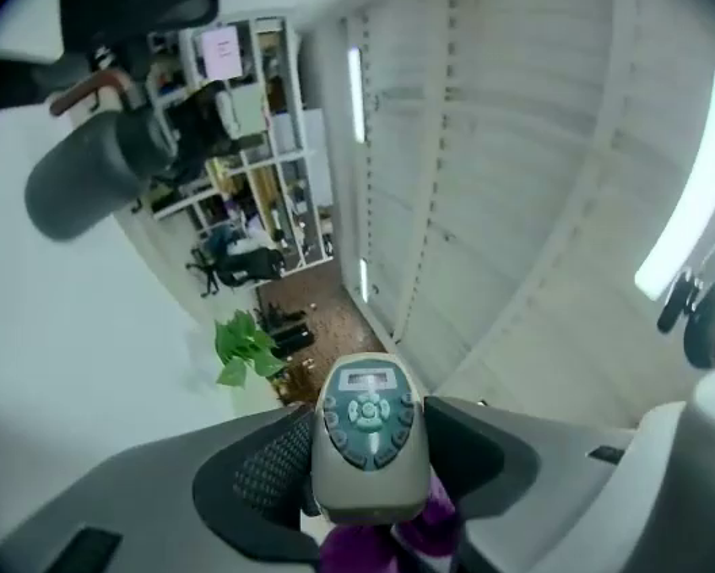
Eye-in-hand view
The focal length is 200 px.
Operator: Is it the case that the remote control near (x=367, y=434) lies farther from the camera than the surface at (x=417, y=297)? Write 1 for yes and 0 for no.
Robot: 0
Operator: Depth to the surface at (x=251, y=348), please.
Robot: 0.49 m.
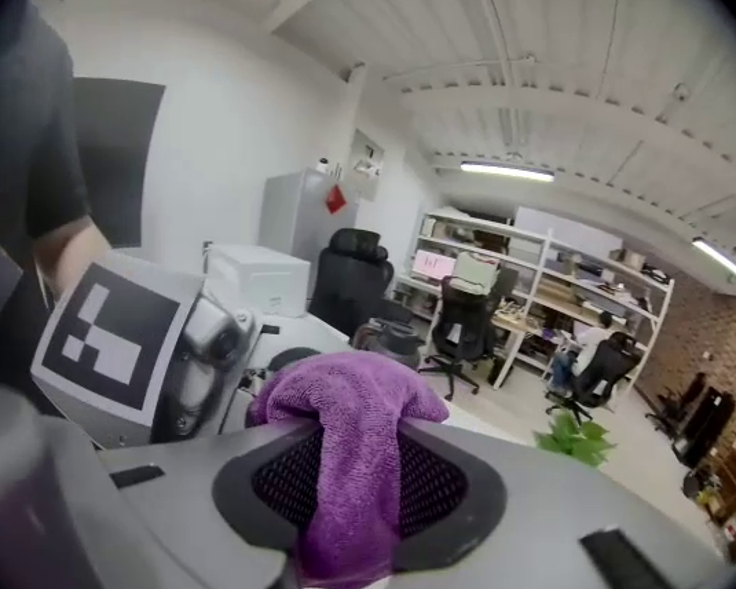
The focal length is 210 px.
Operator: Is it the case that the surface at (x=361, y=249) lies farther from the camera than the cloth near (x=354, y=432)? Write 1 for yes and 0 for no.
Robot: 1
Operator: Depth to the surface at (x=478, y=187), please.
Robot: 3.15 m.
